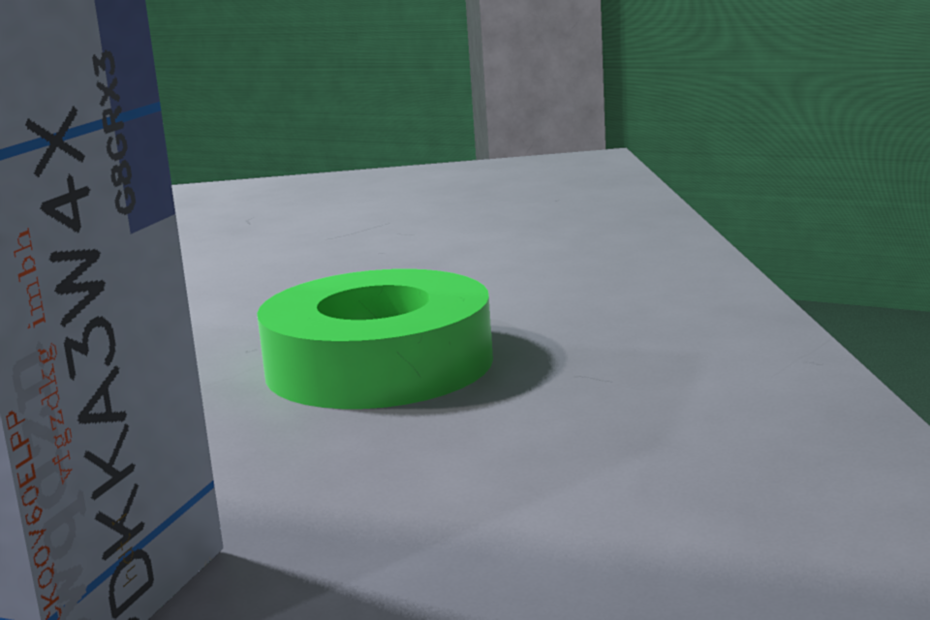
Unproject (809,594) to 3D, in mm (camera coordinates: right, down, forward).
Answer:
(63, 52, 230)

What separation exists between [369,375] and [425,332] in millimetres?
18

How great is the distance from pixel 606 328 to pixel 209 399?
0.12 metres

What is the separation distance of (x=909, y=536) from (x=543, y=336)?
0.15 meters

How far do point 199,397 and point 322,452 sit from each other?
61 mm

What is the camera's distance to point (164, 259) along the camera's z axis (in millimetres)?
236

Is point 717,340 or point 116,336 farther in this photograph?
point 717,340

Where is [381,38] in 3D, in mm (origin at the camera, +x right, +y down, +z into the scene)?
(-209, -678, 3147)

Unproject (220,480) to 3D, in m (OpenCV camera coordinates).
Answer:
(-0.057, 0.040, 0.294)

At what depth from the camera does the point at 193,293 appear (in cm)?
44.3

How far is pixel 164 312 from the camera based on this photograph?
23.6 cm

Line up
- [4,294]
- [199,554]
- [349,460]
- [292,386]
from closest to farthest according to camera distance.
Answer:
1. [4,294]
2. [199,554]
3. [349,460]
4. [292,386]

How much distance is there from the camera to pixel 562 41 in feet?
8.70

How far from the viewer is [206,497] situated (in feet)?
0.83

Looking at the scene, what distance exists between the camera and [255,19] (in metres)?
3.32

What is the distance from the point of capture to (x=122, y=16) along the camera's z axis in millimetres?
220

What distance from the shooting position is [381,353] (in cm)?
32.5

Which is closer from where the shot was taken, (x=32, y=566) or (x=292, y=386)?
(x=32, y=566)

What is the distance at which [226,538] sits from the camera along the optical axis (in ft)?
0.87

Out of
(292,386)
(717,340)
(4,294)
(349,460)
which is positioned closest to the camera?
(4,294)

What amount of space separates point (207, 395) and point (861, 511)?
17.7 cm

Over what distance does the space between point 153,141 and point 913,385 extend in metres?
2.27

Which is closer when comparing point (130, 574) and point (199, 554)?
point (130, 574)
